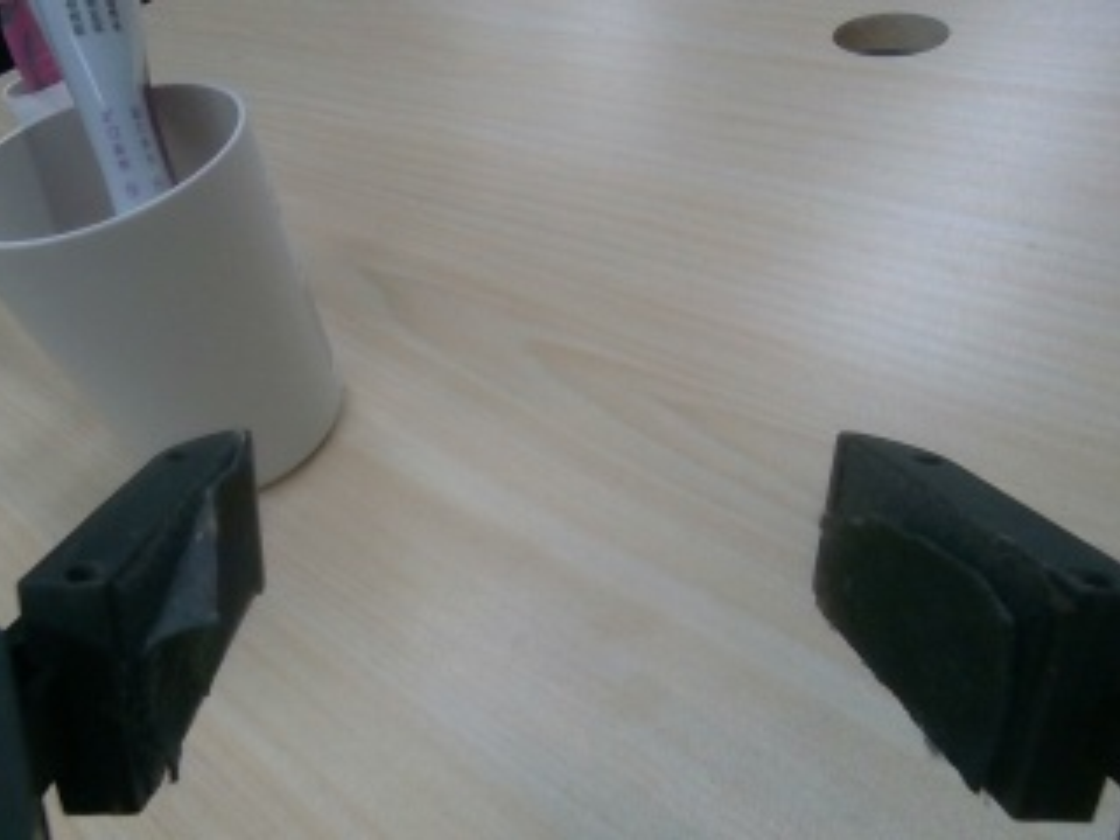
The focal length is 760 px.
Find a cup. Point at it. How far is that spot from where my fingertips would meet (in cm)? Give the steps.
Where the fingertips would meet: pixel (527, 464), depth ≈ 11.2 cm
Cup: pixel (155, 292), depth ≈ 18.7 cm
Forward = object depth - fingertip depth = 18.7 - 11.2 = 7.5 cm
Right of the fingertips ≈ -8.6 cm
Down from the fingertips ≈ -3.8 cm
Total distance = √(forward² + right² + down²) = √(7.5² + (-8.6)² + (-3.8)²) = 12.0 cm
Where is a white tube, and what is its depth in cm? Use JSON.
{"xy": [96, 36], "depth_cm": 17.8}
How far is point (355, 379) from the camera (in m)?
0.261
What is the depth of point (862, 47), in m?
0.360
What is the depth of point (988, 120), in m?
0.300
